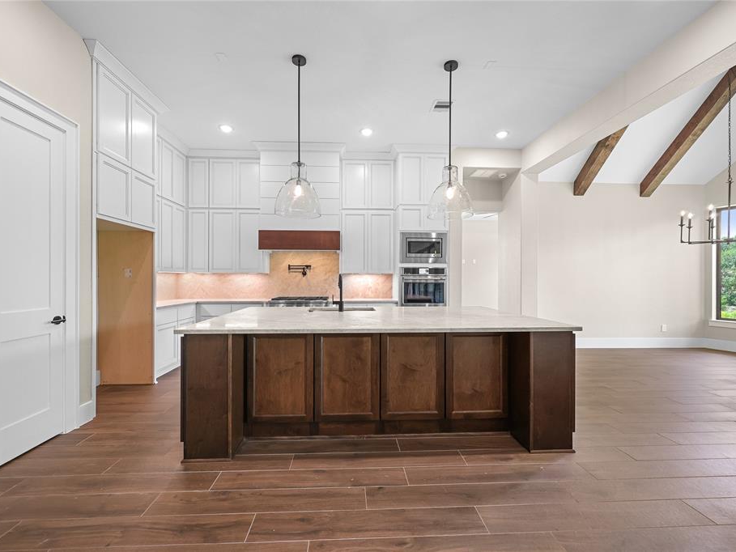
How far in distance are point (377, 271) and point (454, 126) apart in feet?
7.34

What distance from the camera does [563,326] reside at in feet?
8.97

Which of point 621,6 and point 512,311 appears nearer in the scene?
point 621,6

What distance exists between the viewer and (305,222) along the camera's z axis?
5849 millimetres

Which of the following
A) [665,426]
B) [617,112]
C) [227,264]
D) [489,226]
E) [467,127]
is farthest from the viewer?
[489,226]

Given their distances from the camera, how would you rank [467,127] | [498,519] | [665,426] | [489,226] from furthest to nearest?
[489,226] → [467,127] → [665,426] → [498,519]

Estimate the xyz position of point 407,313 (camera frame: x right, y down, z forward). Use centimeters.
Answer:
(33, 32, 341)

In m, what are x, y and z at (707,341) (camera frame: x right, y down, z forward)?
(5.70, 1.11, 6.91)

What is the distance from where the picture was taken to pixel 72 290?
3.05 m

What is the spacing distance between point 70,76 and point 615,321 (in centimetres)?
789

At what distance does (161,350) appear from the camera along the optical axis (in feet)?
15.4

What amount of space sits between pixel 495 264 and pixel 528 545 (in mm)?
7971

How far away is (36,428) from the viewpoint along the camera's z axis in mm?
2733

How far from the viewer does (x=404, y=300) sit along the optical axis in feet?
19.0

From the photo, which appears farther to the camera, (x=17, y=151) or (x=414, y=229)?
(x=414, y=229)

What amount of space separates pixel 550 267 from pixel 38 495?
693 cm

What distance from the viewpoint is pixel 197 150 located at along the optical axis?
5909 mm

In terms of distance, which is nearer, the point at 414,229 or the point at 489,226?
the point at 414,229

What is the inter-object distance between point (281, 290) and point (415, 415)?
3886 mm

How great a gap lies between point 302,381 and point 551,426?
67.6 inches

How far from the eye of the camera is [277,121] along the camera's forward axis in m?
4.87

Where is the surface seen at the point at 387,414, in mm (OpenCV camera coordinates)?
(137, 985, 2893)

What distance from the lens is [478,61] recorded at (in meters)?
3.49
